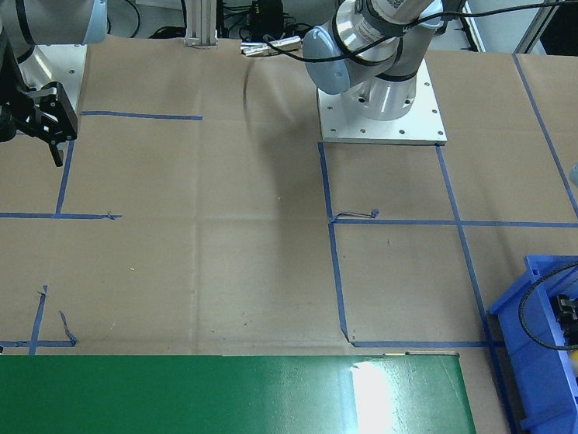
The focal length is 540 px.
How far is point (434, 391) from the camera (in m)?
0.766
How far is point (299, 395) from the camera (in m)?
0.752
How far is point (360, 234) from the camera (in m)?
0.977
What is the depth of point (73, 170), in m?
1.019
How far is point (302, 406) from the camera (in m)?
0.744
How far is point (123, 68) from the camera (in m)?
1.158
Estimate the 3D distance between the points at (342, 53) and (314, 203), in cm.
26.3
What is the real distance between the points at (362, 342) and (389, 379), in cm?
10.8
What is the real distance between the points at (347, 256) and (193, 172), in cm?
32.9
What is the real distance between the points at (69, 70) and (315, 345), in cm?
76.5
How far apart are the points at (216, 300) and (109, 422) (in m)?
0.267
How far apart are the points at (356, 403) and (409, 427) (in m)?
0.077
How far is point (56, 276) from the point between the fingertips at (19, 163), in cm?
31.8
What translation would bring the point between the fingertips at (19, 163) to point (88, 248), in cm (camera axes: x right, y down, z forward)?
-0.6, 8.9, 31.0
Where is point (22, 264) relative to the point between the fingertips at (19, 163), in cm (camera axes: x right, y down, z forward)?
-11.2, 11.7, 28.6
